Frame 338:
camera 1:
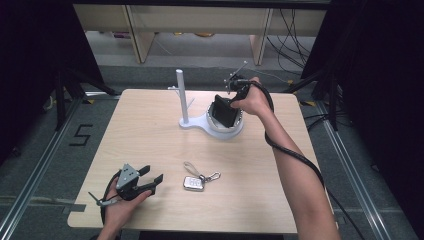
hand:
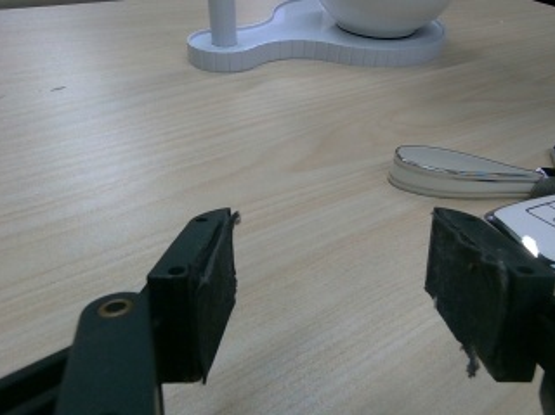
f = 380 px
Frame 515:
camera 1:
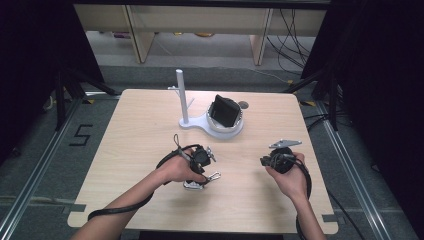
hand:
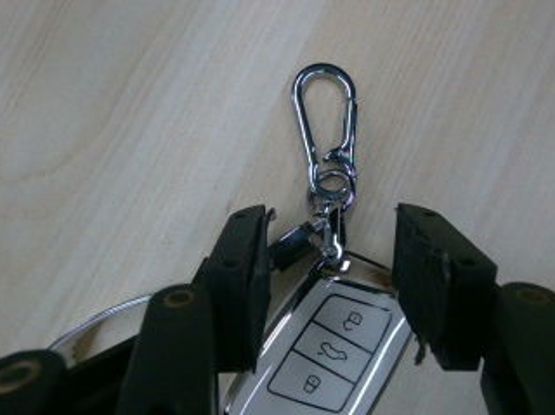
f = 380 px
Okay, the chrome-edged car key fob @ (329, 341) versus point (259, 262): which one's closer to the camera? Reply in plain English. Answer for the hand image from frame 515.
When the chrome-edged car key fob @ (329, 341) and point (259, 262) are compared by distance to the camera, the closer is point (259, 262).
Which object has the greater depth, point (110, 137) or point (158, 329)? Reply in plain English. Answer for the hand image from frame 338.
Depth comparison of point (110, 137) and point (158, 329): the farther is point (110, 137).
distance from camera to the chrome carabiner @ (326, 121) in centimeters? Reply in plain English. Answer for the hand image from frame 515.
Relative to the camera, the chrome carabiner @ (326, 121) sits at a depth of 12.8 cm.
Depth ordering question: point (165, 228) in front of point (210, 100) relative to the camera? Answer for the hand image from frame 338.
yes
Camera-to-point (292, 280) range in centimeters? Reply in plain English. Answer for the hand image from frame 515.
Point (292, 280) has a depth from the camera of 11.7 cm.
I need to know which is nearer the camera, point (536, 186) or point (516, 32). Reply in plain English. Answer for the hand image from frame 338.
Between point (516, 32) and point (536, 186), the nearer to the camera turns out to be point (536, 186).
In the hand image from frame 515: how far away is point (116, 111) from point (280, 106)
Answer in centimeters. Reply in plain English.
The direct distance between point (280, 106) and point (116, 111) works out to 5.4 cm.
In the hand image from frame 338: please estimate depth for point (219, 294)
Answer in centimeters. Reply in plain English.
The range from the camera to point (219, 294) is 8.3 cm.
